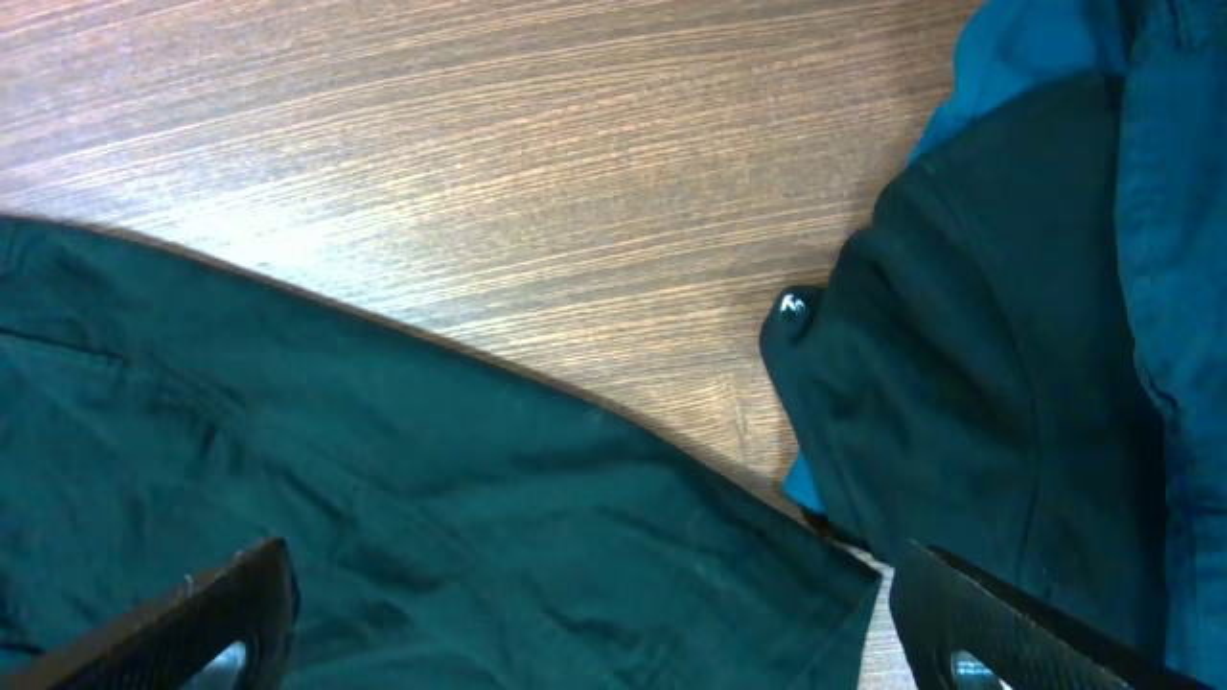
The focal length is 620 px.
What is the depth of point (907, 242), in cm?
27.1
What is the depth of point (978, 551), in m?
0.26
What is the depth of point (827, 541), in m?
0.28
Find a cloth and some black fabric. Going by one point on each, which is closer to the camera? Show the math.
Cloth: at (526, 552), depth ≈ 29.9 cm
Black fabric: at (972, 414), depth ≈ 25.8 cm
Depths: 25.8 < 29.9
Closer to the camera: black fabric
